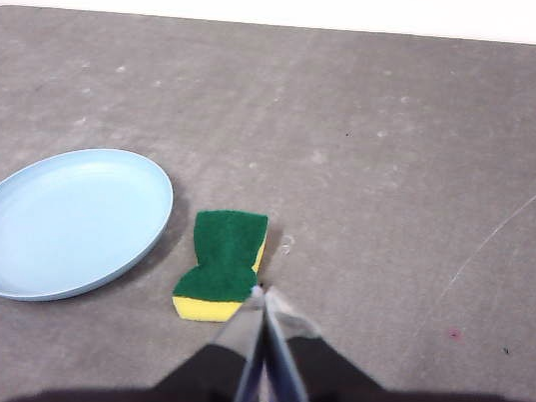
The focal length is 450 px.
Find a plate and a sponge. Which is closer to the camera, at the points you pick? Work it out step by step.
Plate: at (76, 217), depth ≈ 45.6 cm
Sponge: at (230, 237), depth ≈ 39.0 cm
Compare the depths: 39.0 < 45.6
Closer to the camera: sponge
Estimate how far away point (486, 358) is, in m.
0.336
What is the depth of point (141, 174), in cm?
48.2
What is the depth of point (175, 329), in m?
0.369
